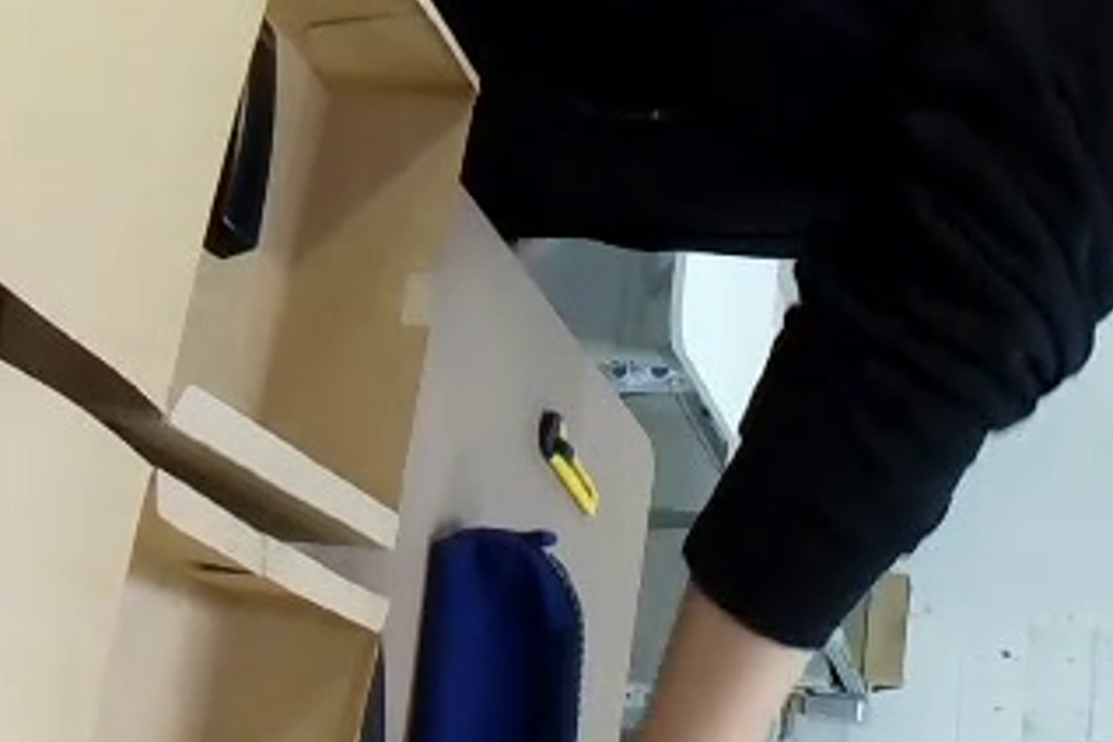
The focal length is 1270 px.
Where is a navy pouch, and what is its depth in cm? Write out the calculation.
Position in the image: (505, 635)
Edge pixels: (416, 695), (576, 714)
Span in pixels = sqrt((576 - 416)^2 + (714 - 695)^2) = 161 px
True span: about 10.5 cm
Distance from the camera = focal length * true span / span in pixels = 1270 * 10.5 / 161 = 82.8 cm
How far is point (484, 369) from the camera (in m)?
0.861
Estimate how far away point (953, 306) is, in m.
0.583
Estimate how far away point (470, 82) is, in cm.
61.0
